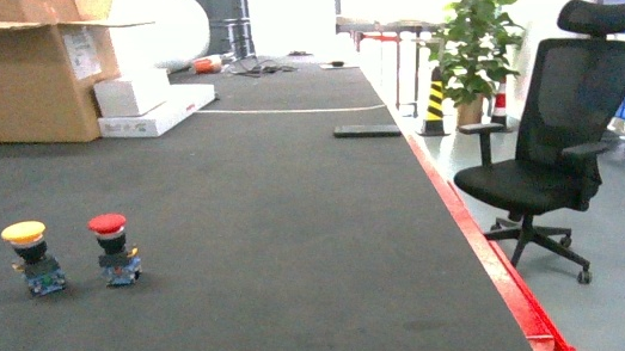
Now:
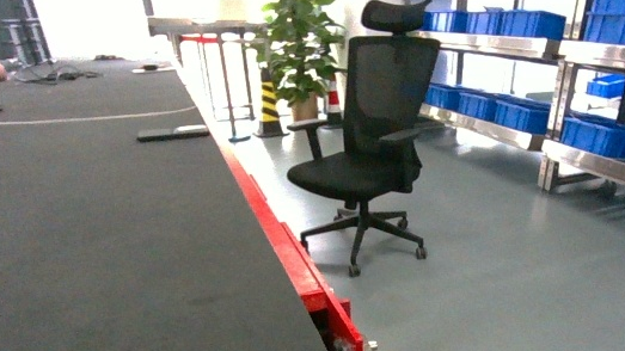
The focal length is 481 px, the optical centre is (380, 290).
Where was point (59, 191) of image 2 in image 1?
[268, 182]
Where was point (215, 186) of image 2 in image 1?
[414, 192]
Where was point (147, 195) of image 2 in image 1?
[348, 194]
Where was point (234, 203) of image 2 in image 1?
[435, 213]
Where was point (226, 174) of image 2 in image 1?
[423, 180]
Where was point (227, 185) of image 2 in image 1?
[425, 192]
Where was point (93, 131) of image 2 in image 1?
[294, 124]
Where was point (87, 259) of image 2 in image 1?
[299, 258]
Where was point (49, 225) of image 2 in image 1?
[262, 216]
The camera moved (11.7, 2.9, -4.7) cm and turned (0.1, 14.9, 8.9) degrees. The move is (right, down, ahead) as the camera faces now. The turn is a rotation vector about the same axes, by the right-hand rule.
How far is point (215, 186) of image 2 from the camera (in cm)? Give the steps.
In image 1: (414, 192)
Lens distortion: small
With the camera's turn undone = (414, 192) rotated by (-0.1, -14.9, -8.9) degrees = (272, 197)
Shift in x = 272 − 215 = 57 px
Pixels from centre = 272 − 380 = -108 px
Depth = (focal length × move right − pixels from centre × move ahead) ÷ shift = (481 × 11.7 − (-108) × (-4.7)) ÷ 57 = (5627.7 − 507.6) ÷ 57 = 5120.1 ÷ 57 = 89.8 cm
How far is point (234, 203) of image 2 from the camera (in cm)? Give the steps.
In image 1: (435, 213)
Lens distortion: small
With the camera's turn undone = (435, 213) rotated by (-0.1, -14.9, -8.9) degrees = (297, 215)
Shift in x = 297 − 234 = 63 px
Pixels from centre = 297 − 380 = -83 px
Depth = (focal length × move right − pixels from centre × move ahead) ÷ shift = (481 × 11.7 − (-83) × (-4.7)) ÷ 63 = (5627.7 − 390.1) ÷ 63 = 5237.6 ÷ 63 = 83.1 cm
